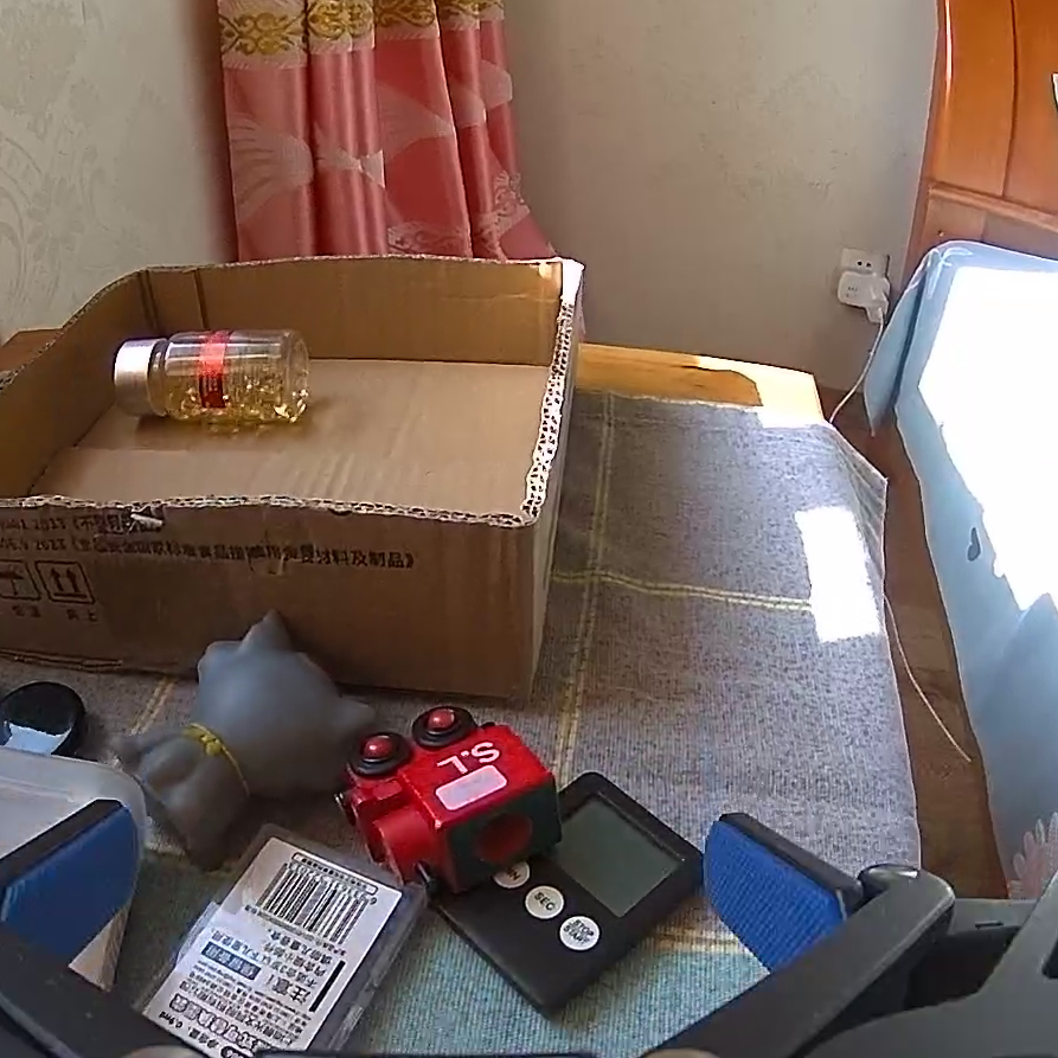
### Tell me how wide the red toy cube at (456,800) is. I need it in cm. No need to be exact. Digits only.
5

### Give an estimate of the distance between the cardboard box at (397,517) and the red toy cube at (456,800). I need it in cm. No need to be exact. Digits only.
8

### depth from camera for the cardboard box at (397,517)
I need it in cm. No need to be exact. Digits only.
26

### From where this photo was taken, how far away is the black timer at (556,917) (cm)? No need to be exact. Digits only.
23

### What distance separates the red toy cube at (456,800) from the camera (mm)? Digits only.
234

